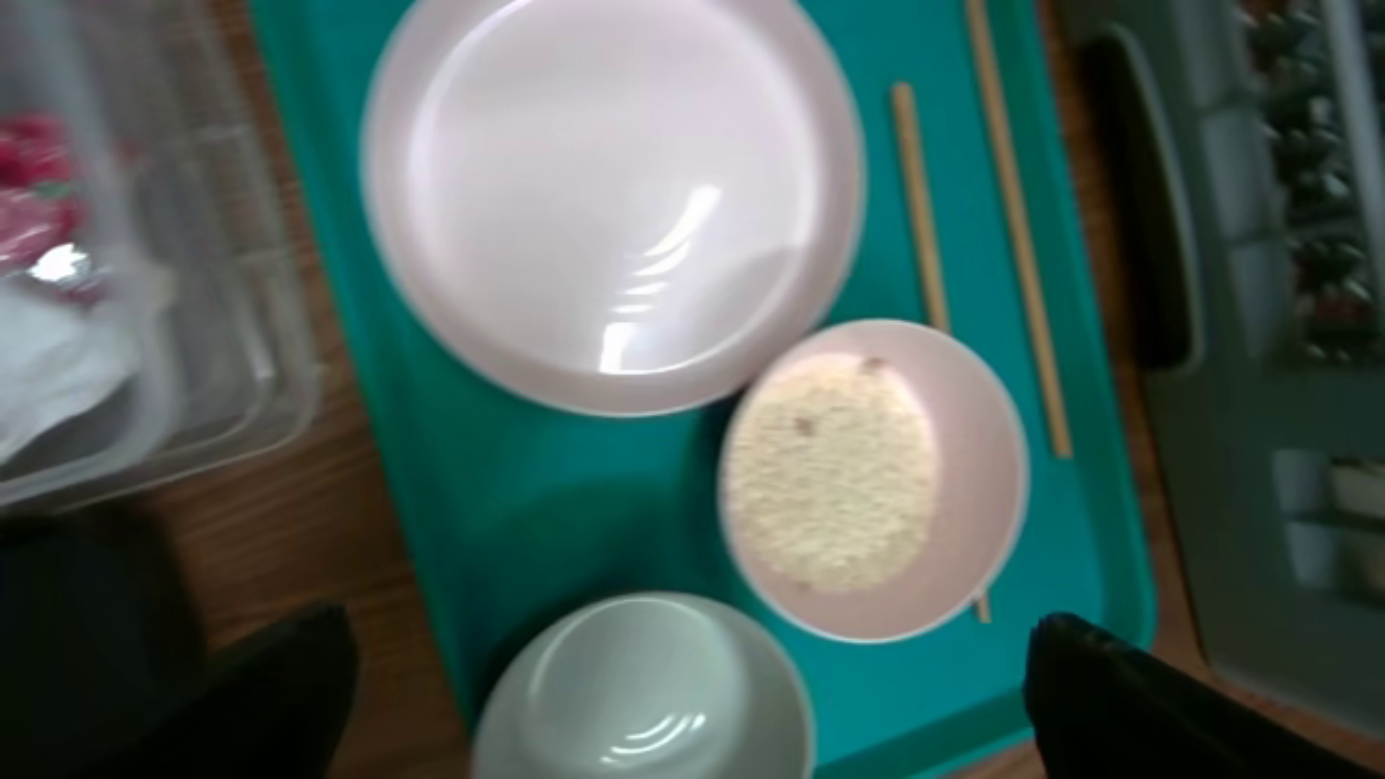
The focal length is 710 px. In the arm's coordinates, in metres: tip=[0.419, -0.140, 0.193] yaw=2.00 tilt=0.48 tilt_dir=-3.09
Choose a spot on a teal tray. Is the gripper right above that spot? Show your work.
Teal tray: pixel (555, 500)
Spot straight below the gripper: (600, 466)
Offset right in the image: about -0.018 m
Offset up in the image: about -0.014 m
Image right, in the arm's axes = (cos(yaw), sin(yaw)) = (cos(2.00), sin(2.00)) = (-0.416, 0.909)
Image up, in the arm's axes = (-sin(yaw), cos(yaw)) = (-0.909, -0.416)
Move = offset right * image right + offset up * image up = -0.018 * (-0.416, 0.909) + (-0.014) * (-0.909, -0.416) = (0.020, -0.011) m
Target = tip + move = (0.419, -0.140) + (0.020, -0.011) = (0.439, -0.151) m
Distance to move = sqrt(0.020^2 + (-0.011)^2) = 0.023 m
Lined up (within 0.02 m)? 0.023 >= 0.02, so no
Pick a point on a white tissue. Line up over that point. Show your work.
White tissue: pixel (66, 353)
Spot straight below the gripper: (600, 466)
Offset right in the image: about -0.182 m
Offset up in the image: about 0.042 m
Image right, in the arm's axes = (cos(yaw), sin(yaw)) = (cos(2.00), sin(2.00)) = (-0.416, 0.909)
Image up, in the arm's axes = (-sin(yaw), cos(yaw)) = (-0.909, -0.416)
Move = offset right * image right + offset up * image up = -0.182 * (-0.416, 0.909) + 0.042 * (-0.909, -0.416) = (0.038, -0.183) m
Target = tip + move = (0.419, -0.140) + (0.038, -0.183) = (0.457, -0.323) m
Distance to move = sqrt(0.038^2 + (-0.183)^2) = 0.187 m
Lined up before moving (within 0.02 m)? 0.187 >= 0.02, so no
